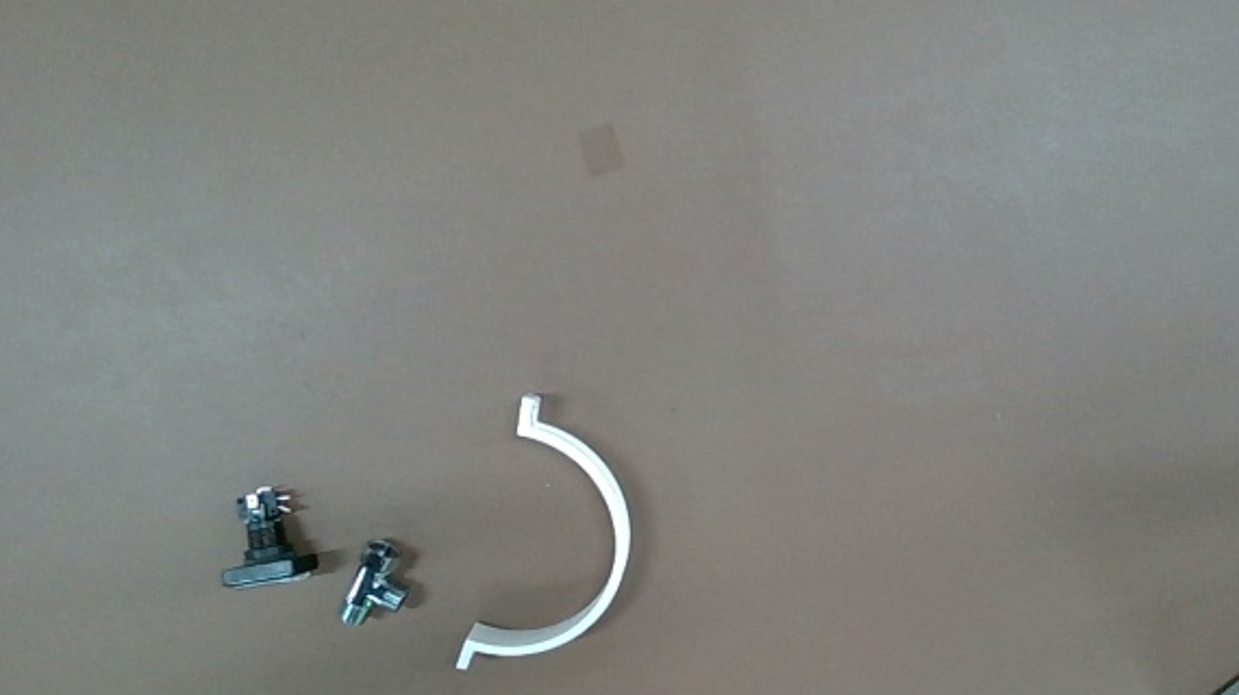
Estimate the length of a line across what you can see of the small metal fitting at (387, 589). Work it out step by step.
Actual size: about 3.6 cm
Edge pixels: (355, 577), (406, 597)
Size in the image = sqrt((406 - 355)^2 + (597 - 577)^2) = 55 px
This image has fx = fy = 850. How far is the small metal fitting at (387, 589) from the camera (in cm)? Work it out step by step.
Distance from the camera = focal length * actual size / size in the image = 850 * 3.6 / 55 = 55.6 cm
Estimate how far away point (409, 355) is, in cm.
56.0
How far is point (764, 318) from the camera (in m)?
0.55
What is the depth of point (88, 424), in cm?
56.9
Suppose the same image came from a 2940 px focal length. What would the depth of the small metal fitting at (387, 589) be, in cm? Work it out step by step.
Distance from the camera = focal length * actual size / size in the image = 2940 * 3.6 / 55 = 192.4 cm
